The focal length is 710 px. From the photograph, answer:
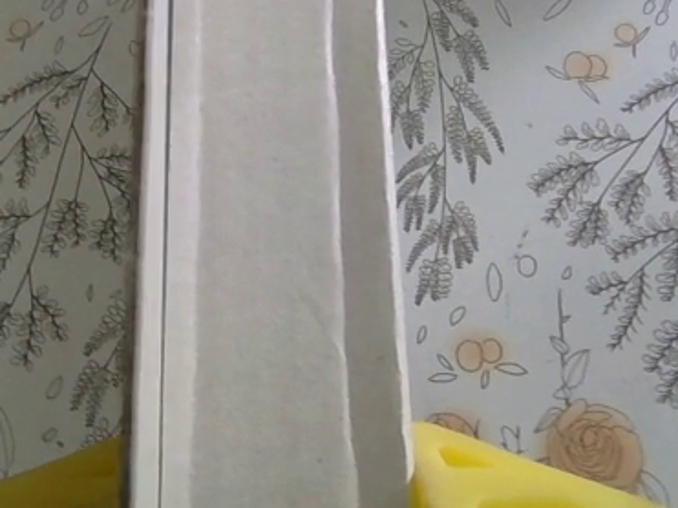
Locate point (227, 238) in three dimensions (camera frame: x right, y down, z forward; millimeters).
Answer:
(-13, -2, 79)

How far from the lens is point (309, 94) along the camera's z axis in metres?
0.085

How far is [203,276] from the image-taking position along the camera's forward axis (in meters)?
0.078

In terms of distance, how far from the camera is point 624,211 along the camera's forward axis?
0.225 meters

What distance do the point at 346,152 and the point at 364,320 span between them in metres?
0.020

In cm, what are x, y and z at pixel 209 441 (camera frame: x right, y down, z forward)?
(-1.4, 1.9, 7.4)

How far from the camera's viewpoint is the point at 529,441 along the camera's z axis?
0.687 ft

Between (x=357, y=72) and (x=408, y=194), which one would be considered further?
(x=408, y=194)

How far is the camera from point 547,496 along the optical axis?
76 millimetres

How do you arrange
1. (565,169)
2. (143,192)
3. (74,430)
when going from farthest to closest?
(565,169), (74,430), (143,192)

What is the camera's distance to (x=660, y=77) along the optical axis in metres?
0.235

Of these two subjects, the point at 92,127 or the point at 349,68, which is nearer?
the point at 349,68

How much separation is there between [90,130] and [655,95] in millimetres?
182

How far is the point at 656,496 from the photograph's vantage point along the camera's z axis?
208 mm

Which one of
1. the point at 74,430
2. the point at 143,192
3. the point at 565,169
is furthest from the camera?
the point at 565,169

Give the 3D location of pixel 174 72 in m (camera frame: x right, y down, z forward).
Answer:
(-0.019, -0.022, 0.082)

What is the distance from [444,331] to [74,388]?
11.0cm

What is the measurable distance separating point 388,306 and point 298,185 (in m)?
0.017

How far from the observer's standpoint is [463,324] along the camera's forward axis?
0.215m

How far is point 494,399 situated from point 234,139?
0.496 ft

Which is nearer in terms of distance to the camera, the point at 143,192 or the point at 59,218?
the point at 143,192

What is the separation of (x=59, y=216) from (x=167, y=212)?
154 mm

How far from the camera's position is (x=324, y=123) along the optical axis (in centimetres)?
8.4
